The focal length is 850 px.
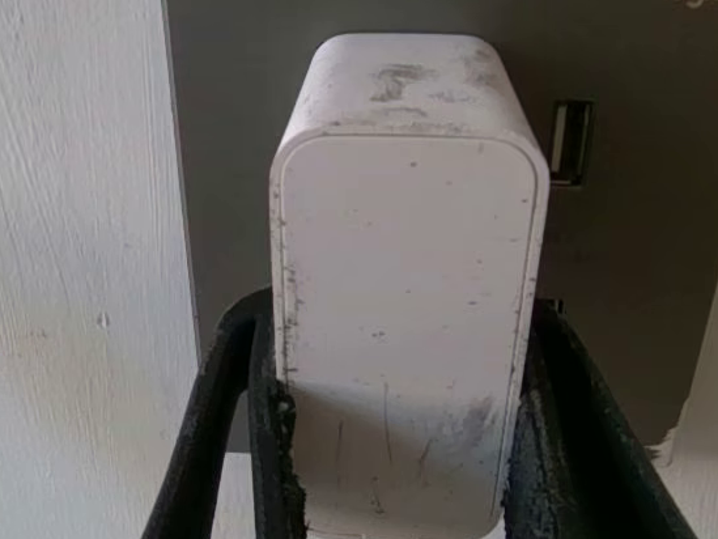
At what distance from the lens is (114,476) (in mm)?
185

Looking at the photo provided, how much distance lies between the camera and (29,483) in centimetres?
18.8

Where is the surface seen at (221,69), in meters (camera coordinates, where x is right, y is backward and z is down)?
(-0.022, -0.138, -0.031)

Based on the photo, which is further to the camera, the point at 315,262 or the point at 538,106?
the point at 538,106

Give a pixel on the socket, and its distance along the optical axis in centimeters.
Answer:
(657, 200), 14.3 centimeters

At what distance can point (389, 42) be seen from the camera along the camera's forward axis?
0.421 feet

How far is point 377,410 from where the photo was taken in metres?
0.11

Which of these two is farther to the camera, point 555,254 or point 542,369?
point 555,254

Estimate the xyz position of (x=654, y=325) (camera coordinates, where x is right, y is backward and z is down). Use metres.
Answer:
(0.052, -0.152, 0.010)

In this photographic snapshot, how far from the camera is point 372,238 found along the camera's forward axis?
0.10 m

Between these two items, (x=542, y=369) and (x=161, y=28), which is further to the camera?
(x=161, y=28)

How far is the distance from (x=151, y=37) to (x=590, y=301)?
3.44 inches

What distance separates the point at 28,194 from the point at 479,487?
0.333 feet

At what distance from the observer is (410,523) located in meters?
0.12

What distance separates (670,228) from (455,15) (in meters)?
0.05

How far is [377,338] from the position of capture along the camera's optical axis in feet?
0.34

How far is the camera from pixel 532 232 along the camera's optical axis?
0.323 ft

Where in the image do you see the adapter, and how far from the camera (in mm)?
(407, 293), 102 mm
